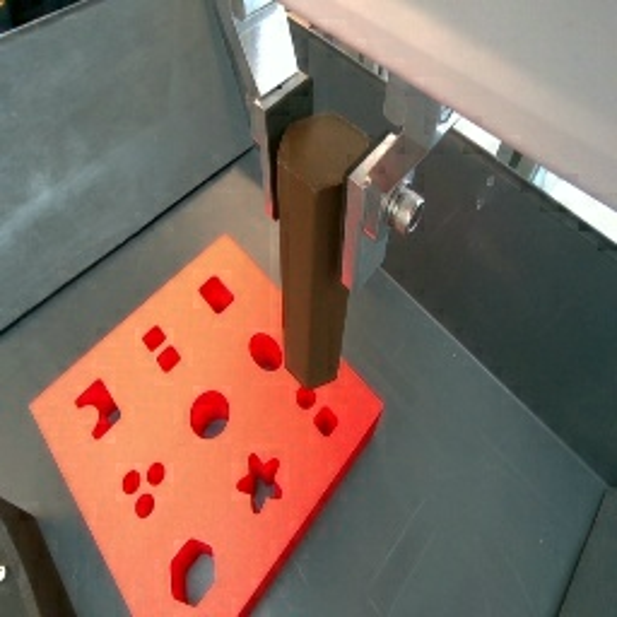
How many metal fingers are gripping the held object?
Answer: Two
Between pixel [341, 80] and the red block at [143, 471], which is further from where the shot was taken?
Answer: pixel [341, 80]
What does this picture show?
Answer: A gripper holds a brown, flat-sided peg above an orange-red board with holes of various shapes, on a dark grey surface.
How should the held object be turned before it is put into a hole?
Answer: Line up its flat sides with the matching hole
